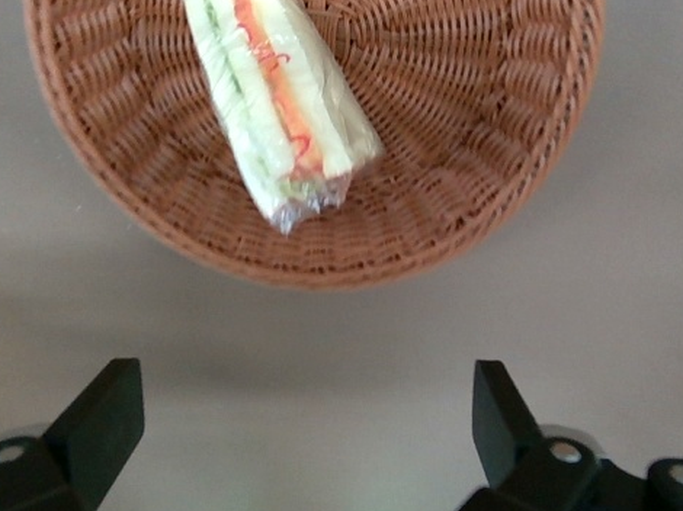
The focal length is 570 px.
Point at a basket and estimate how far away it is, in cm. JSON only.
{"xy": [496, 50], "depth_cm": 32.9}
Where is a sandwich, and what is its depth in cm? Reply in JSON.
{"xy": [275, 99], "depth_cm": 24.9}
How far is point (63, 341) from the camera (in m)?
0.438
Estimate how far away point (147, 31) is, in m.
0.328
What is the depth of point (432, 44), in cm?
32.7
